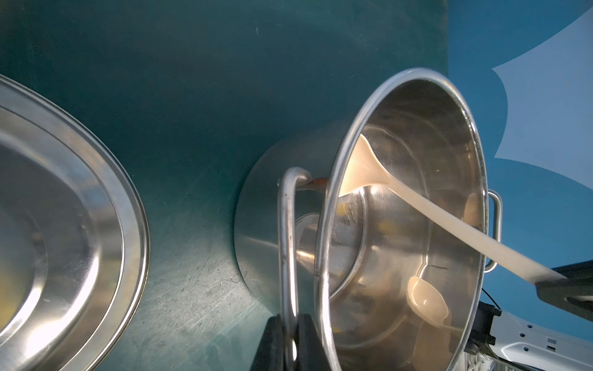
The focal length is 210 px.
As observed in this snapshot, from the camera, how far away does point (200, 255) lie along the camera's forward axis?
0.744 ft

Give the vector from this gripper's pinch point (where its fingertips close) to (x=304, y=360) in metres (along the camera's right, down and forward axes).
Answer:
(0.003, -0.003, -0.032)

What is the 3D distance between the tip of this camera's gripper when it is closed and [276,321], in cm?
1.5

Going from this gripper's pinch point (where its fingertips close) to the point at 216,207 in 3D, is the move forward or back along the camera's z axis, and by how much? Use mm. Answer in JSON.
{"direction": "forward", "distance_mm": 139}

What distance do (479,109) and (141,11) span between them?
0.696 m

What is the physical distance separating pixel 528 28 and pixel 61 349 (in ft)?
2.855

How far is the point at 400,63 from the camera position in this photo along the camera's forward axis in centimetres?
41.7

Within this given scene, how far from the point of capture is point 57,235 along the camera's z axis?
0.523ft

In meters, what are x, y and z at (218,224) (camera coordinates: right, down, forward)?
(-0.085, 0.033, 0.236)

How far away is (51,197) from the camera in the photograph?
0.515 feet

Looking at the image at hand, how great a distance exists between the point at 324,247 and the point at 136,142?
0.644ft

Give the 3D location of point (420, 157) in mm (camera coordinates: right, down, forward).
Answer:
(155, -41, 252)

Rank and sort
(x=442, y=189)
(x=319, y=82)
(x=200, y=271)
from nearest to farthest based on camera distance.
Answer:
(x=200, y=271), (x=442, y=189), (x=319, y=82)

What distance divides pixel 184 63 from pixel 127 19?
50 mm

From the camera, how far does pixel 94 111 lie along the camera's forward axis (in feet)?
0.575

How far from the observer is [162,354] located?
21.1 cm

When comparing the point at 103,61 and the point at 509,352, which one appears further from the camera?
the point at 509,352

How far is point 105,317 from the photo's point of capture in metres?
0.177

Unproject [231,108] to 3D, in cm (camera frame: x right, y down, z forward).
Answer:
(-7.1, -9.1, 23.8)

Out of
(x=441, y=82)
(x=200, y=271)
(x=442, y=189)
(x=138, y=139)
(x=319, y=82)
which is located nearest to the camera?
(x=441, y=82)

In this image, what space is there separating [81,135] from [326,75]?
0.292 meters

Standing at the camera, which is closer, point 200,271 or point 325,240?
point 325,240

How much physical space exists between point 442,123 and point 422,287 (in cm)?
19.8

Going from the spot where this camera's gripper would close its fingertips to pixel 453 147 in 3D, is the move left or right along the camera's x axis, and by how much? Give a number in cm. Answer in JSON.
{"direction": "right", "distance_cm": 17.2}

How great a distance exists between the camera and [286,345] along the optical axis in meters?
0.077

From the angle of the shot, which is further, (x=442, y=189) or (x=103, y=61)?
(x=442, y=189)

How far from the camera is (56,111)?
0.157 metres
